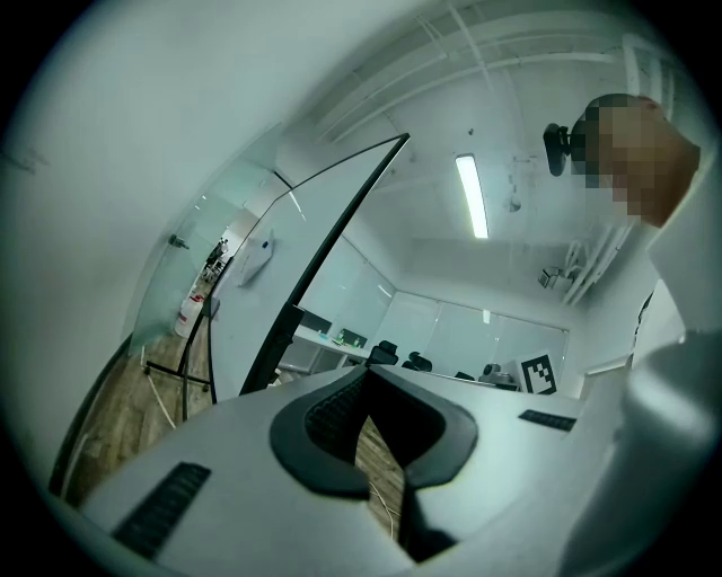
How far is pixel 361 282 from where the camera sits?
311.2 cm

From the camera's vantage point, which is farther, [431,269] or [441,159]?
[431,269]

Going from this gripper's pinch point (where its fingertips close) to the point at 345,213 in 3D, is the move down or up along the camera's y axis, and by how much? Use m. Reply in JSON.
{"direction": "up", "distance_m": 0.193}

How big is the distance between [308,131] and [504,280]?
4.01 metres

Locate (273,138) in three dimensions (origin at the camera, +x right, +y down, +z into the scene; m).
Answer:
(-0.885, -1.440, 1.238)

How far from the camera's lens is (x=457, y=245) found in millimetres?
3167

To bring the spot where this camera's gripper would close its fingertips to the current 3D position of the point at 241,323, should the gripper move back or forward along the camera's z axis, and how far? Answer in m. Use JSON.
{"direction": "forward", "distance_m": 0.244}

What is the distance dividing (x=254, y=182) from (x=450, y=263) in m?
3.56

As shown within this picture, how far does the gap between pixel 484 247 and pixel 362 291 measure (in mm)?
2457

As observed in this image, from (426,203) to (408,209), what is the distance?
40.2 cm

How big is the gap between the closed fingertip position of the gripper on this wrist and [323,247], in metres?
0.24

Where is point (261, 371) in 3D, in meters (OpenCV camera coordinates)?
(-0.164, 0.138, 0.230)

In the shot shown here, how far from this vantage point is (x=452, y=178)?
2028mm

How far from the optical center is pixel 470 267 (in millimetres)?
2990

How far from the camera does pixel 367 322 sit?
3304 millimetres

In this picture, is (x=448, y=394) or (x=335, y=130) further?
(x=335, y=130)

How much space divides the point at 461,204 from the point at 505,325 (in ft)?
6.89

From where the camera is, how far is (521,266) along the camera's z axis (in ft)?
7.79

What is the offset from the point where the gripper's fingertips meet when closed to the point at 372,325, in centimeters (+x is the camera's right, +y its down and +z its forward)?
(16.7, 76.5, 329.5)

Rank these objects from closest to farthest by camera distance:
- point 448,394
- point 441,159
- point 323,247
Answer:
point 448,394, point 323,247, point 441,159

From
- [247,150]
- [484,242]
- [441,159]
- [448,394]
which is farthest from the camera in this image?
[484,242]

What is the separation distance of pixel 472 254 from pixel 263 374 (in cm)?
370.9

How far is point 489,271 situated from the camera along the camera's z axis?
275.8cm

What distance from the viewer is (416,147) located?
6.131ft

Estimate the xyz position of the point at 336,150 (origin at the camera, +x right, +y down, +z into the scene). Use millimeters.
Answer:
(-430, -2110, 2242)

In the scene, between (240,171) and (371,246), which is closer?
(240,171)

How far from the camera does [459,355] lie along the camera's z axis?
2.50 m
